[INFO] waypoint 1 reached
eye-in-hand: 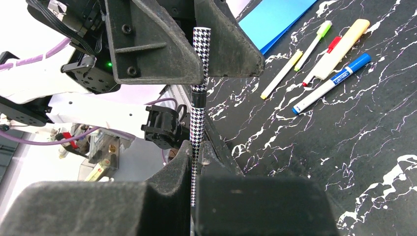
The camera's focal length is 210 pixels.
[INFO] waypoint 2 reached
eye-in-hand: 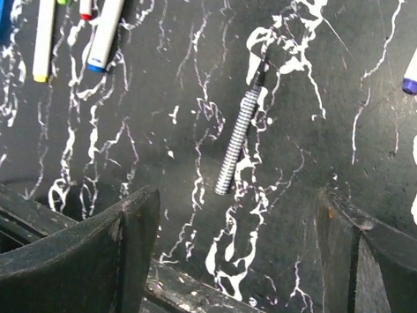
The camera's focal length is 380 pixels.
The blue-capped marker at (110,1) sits fourteen inches from the camera.
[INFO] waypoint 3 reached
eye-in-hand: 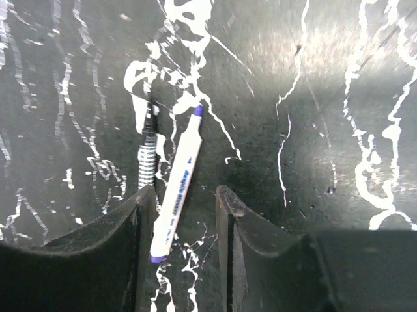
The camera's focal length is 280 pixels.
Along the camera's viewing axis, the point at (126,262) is four inches out.
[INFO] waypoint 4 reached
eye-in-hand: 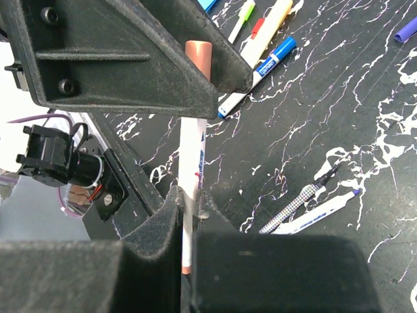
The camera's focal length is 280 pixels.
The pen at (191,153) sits five inches from the camera.
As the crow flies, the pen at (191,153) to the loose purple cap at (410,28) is thirteen inches.
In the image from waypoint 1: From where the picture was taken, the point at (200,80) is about five inches away.
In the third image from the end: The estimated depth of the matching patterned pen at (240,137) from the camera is twelve inches.
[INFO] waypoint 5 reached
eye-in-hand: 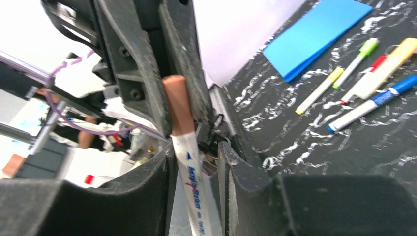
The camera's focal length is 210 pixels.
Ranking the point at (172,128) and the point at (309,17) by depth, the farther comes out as the point at (309,17).
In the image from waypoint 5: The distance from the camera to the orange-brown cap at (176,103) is four inches.
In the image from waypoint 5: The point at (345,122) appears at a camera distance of fifteen inches.
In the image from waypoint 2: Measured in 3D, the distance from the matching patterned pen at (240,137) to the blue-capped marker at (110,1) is seven inches.
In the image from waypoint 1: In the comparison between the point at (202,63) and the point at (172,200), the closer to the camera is the point at (172,200).
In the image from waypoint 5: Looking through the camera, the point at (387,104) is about fourteen inches away.
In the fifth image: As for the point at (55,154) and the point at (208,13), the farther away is the point at (55,154).
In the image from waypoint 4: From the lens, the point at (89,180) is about twenty inches away.
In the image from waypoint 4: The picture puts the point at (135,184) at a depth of nineteen inches.
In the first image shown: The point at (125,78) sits six inches from the camera.
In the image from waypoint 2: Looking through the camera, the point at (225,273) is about twelve inches away.
